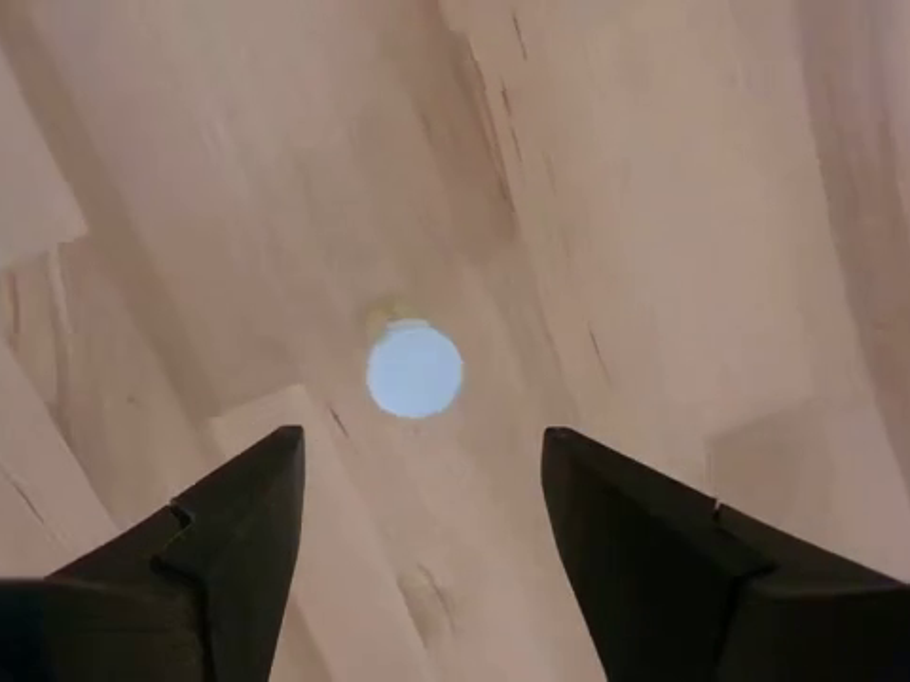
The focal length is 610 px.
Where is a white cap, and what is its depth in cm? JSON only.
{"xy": [412, 377], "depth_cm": 16.7}
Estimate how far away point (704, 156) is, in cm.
21.8
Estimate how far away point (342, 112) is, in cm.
20.8
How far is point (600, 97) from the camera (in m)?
0.211
